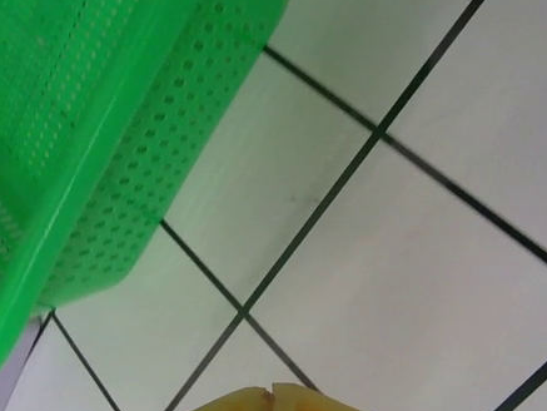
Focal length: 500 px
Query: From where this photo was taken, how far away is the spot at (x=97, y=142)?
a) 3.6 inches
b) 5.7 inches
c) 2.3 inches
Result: b
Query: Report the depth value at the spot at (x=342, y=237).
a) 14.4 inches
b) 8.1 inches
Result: b
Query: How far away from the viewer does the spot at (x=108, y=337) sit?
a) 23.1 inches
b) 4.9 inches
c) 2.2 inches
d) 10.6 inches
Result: d
